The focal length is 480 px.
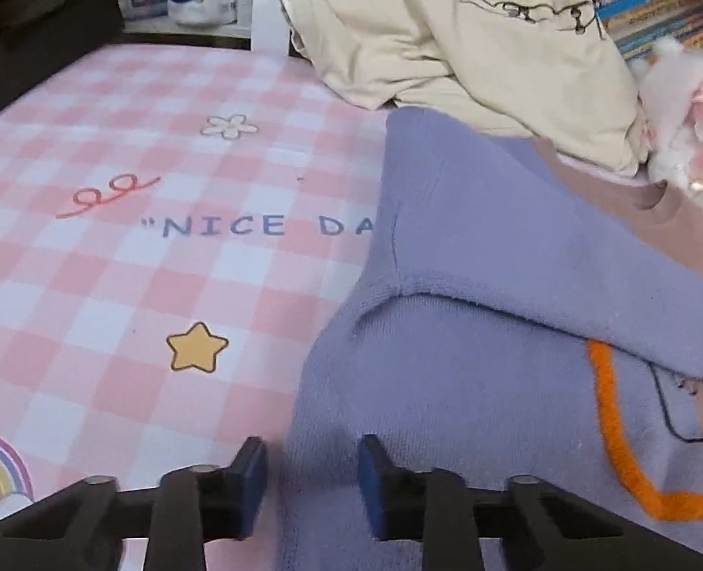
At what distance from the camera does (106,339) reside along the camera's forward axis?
0.186 m

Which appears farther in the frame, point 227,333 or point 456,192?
point 456,192

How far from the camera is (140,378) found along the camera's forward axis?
17.6 centimetres

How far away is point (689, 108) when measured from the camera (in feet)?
1.091

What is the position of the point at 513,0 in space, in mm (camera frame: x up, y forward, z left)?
(278, 388, -159)

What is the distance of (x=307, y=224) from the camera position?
10.09 inches

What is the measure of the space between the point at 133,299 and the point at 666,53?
1.588 feet

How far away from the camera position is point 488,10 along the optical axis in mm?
384

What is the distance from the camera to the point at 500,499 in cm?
9.0

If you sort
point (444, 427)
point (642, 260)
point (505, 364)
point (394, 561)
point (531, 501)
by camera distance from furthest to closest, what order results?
point (642, 260), point (505, 364), point (444, 427), point (394, 561), point (531, 501)

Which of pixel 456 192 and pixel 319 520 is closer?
pixel 319 520

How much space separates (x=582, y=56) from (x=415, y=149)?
240mm

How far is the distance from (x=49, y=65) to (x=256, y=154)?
26.3 cm

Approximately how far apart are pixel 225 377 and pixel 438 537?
130 mm

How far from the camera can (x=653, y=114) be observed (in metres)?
0.365

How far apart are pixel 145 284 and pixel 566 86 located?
0.382 meters

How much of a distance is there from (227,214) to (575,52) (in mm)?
355

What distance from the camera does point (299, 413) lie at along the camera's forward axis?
0.538ft

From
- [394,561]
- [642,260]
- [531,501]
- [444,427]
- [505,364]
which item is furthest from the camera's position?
[642,260]

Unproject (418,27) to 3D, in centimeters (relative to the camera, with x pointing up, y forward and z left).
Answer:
(22.3, 37.0, -6.0)

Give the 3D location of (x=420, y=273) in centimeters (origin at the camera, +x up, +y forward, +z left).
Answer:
(0.6, 22.4, -3.2)

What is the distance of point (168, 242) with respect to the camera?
0.231 meters

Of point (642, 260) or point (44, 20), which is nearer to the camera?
point (642, 260)
